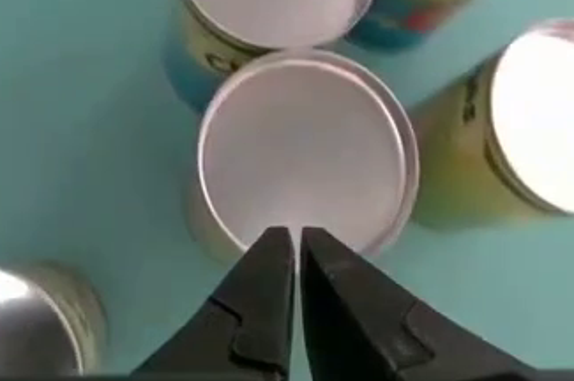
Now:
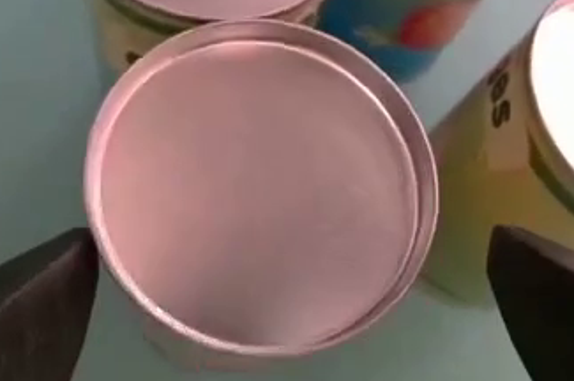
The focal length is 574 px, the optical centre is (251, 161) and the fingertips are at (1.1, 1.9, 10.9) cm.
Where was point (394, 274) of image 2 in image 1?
[390, 230]
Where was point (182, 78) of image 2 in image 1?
[257, 88]
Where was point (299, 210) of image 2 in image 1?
[330, 187]
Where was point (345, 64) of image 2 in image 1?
[366, 85]
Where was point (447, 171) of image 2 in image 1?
[428, 144]
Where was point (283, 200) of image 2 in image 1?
[320, 180]
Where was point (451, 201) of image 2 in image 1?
[430, 166]
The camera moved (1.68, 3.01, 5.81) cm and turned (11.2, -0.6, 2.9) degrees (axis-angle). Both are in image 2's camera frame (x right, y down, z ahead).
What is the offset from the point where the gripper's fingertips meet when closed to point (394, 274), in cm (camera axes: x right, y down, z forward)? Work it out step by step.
In image 1: (390, 230)
Lens distortion: small
Without the rotation = (390, 230) rotated by (-11.2, 0.6, -2.9) degrees = (409, 341)
Shift in y = 341 − 274 = 67 px
Pixels from centre = 341 − 161 = 180 px
Depth = (focal length × move down − pixels from centre × move ahead) ÷ shift = (574 × 3.01 − 180 × 5.81) ÷ 67 = (1727.74 − 1045.8) ÷ 67 = 681.94 ÷ 67 = 10.2 cm
Right of the camera = (x − centre x) × depth ÷ focal length = (394 − 251) × 10.2 ÷ 574 = 2.5 cm
Down from the camera = (y − centre y) × depth ÷ focal length = (274 − 161) × 10.2 ÷ 574 = 2.0 cm
Offset = (right, down, depth) − fingertips = (2.5, 2.0, 10.2) − (1.1, 1.9, 10.9) = (1.4, 0.1, -0.7) cm
Between the fingers? yes
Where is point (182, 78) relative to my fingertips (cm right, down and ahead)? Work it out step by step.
In image 1: (257, 88)
Lens distortion: small
Without the rotation = (257, 88) rotated by (-11.2, 0.6, -2.9) degrees = (262, 200)
Shift in y = 200 − 78 = 122 px
Pixels from centre = 200 − 161 = 39 px
Depth = (focal length × move down − pixels from centre × move ahead) ÷ shift = (574 × 3.01 − 39 × 5.81) ÷ 122 = (1727.74 − 226.59) ÷ 122 = 1501.15 ÷ 122 = 12.3 cm
Right of the camera = (x − centre x) × depth ÷ focal length = (182 − 251) × 12.3 ÷ 574 = -1.5 cm
Down from the camera = (y − centre y) × depth ÷ focal length = (78 − 161) × 12.3 ÷ 574 = -1.8 cm
Offset = (right, down, depth) − fingertips = (-1.5, -1.8, 12.3) − (1.1, 1.9, 10.9) = (-2.6, -3.7, 1.4) cm
Between the fingers? no
